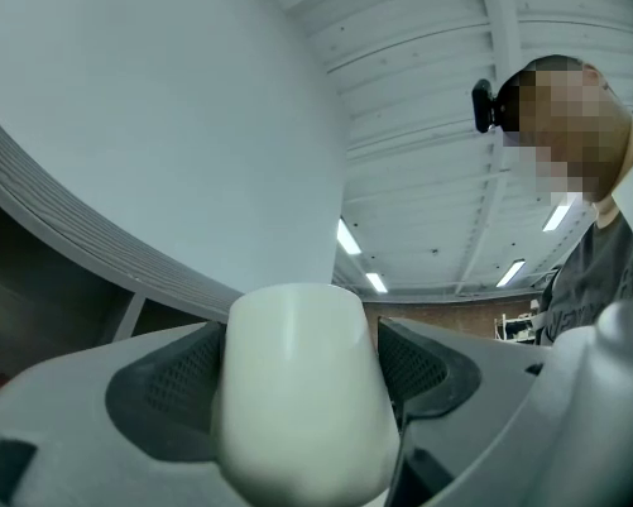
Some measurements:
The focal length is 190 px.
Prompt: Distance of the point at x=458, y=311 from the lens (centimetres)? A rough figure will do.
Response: About 429 centimetres from the camera.

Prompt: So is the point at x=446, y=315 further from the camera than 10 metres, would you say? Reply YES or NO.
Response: NO

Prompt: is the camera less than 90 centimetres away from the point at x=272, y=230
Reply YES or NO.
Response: YES

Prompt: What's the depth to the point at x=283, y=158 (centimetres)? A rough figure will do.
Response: Somewhere near 56 centimetres.

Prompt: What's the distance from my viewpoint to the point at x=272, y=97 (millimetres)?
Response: The camera is 509 millimetres from the point at x=272, y=97.

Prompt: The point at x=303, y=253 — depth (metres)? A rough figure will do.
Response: Depth: 0.65 metres.

